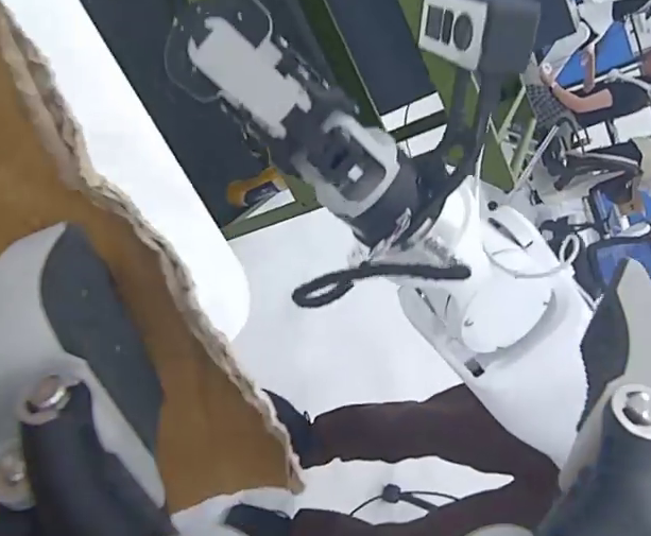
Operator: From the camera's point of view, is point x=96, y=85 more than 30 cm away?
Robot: Yes.
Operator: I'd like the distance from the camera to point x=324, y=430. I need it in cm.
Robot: 121.5 cm.
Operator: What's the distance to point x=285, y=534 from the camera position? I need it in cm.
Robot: 117.2 cm.
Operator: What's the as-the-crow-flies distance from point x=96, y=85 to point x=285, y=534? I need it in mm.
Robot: 1068 mm.
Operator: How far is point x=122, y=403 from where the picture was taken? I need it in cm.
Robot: 9.4 cm.
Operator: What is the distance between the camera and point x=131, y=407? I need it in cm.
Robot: 9.7 cm.
